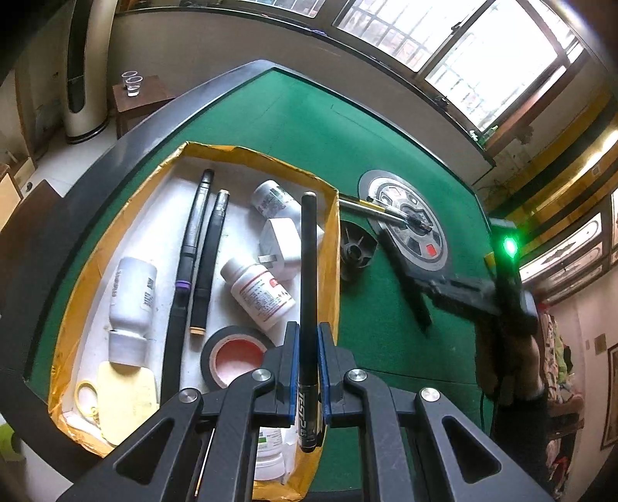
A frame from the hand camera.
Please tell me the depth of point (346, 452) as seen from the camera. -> 17.0 cm.
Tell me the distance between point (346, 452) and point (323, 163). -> 37.9 cm.
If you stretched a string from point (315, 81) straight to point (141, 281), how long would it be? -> 68.3 cm.
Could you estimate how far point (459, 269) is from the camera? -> 38.2 cm.
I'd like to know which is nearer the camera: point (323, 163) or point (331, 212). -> Point (331, 212).
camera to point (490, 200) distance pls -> 133.4 cm.
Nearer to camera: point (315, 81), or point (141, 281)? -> Point (141, 281).
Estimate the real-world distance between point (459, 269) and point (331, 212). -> 30.6 cm.
